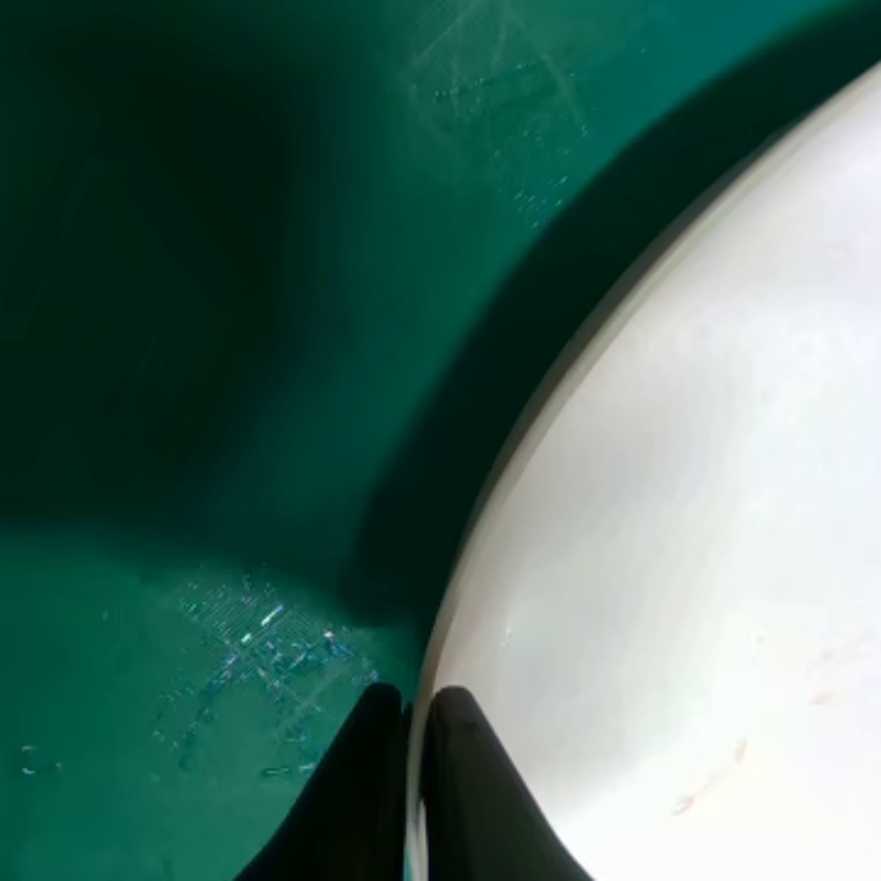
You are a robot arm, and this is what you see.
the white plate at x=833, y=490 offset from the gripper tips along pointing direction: 1.2 in.
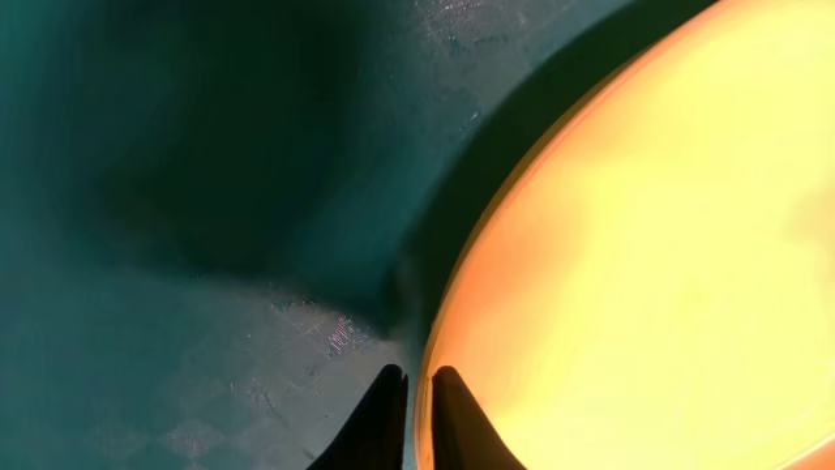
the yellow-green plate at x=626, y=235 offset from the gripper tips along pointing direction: 0.9 in.
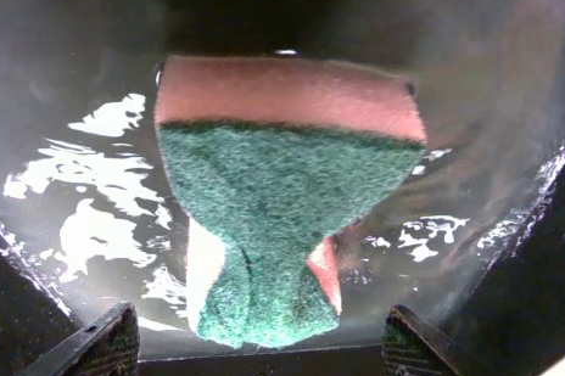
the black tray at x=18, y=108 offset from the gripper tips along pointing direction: 0.8 in.
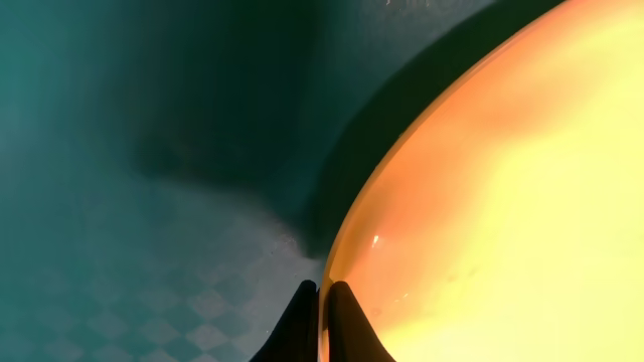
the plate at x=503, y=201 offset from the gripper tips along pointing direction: 1.0 in.
